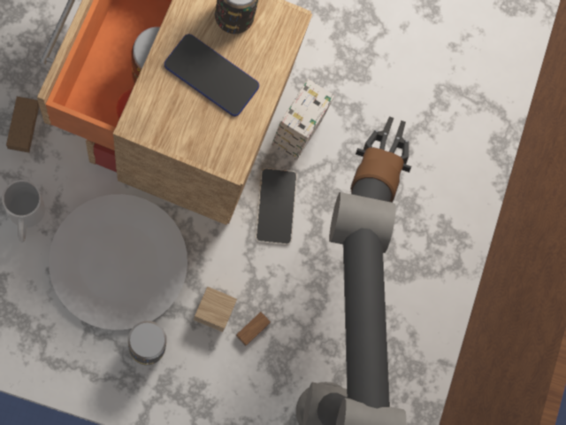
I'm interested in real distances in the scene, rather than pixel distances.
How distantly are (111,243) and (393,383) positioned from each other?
573 millimetres

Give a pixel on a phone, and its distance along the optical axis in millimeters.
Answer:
[276, 206], 2251 millimeters

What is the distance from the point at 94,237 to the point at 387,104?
2.003 ft

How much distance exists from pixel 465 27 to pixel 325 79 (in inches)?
11.80

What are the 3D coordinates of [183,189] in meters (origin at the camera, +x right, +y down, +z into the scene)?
(-0.172, -0.040, 2.099)

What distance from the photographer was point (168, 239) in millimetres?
2213

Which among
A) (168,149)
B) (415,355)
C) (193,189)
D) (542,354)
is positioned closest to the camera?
(542,354)

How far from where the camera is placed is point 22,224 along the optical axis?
2122 millimetres

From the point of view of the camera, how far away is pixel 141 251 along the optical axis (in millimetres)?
2210

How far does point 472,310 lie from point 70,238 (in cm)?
75.0

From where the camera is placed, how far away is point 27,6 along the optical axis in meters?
2.29

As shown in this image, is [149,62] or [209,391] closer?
[149,62]

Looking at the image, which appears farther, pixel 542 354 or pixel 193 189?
pixel 193 189

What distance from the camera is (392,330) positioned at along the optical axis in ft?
7.34

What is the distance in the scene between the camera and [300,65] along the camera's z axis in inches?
91.41

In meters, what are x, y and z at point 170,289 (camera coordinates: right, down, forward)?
(-0.204, 0.140, 2.192)

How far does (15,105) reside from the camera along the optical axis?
221.3 centimetres

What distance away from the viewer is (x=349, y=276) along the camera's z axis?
5.824 feet
